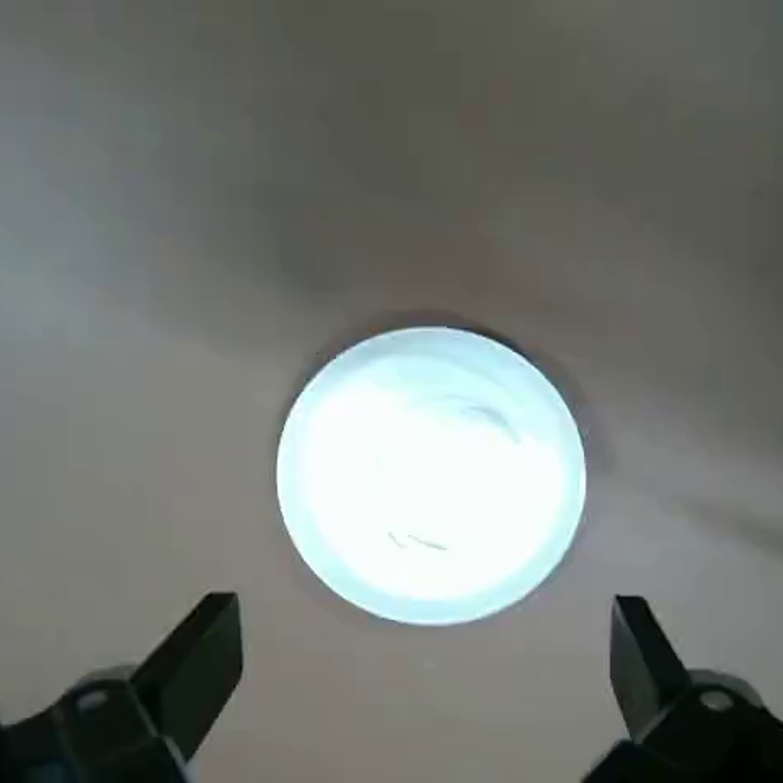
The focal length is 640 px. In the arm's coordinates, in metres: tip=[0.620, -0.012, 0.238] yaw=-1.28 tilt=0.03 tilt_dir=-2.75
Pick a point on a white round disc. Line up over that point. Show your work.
White round disc: at (433, 472)
Going straight down, the gripper lands at: (454, 425)
Offset right in the image ≈ -0.014 m
Offset up in the image ≈ -0.030 m
Image right, in the arm's axes = (cos(yaw), sin(yaw)) = (cos(-1.28), sin(-1.28)) = (0.287, -0.958)
Image up, in the arm's axes = (-sin(yaw), cos(yaw)) = (0.958, 0.287)
Move = offset right × image right + offset up × image up = -0.014 × (0.287, -0.958) + (-0.030) × (0.958, 0.287) = (-0.033, 0.005) m
New position = tip + move = (0.620, -0.012) + (-0.033, 0.005) = (0.587, -0.007) m
Distance to move = √((-0.033)² + 0.005²) = 0.033 m
Lined up to begin with (within 0.02 m)? 0.033 ≥ 0.02, so no
